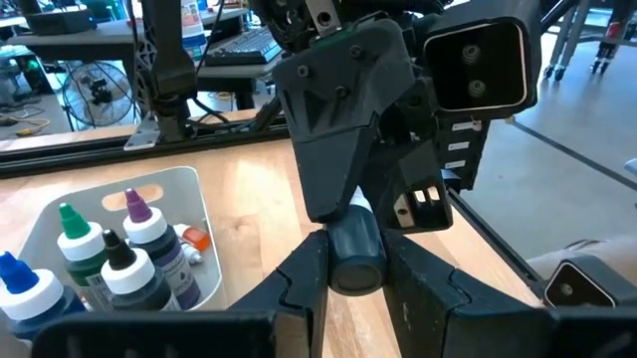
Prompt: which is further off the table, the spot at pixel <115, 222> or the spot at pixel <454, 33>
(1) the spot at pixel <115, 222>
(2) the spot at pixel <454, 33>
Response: (2) the spot at pixel <454, 33>

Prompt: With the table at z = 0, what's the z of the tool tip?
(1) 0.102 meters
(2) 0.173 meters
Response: (2) 0.173 meters

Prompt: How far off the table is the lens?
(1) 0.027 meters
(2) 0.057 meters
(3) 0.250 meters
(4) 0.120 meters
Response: (3) 0.250 meters

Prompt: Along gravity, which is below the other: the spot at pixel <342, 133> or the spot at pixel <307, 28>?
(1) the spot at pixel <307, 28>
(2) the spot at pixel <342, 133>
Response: (2) the spot at pixel <342, 133>

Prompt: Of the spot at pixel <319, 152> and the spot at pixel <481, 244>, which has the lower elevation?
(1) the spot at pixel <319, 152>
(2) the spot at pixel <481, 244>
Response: (2) the spot at pixel <481, 244>

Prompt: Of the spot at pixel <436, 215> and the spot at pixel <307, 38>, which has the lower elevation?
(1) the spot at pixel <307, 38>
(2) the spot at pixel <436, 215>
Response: (2) the spot at pixel <436, 215>

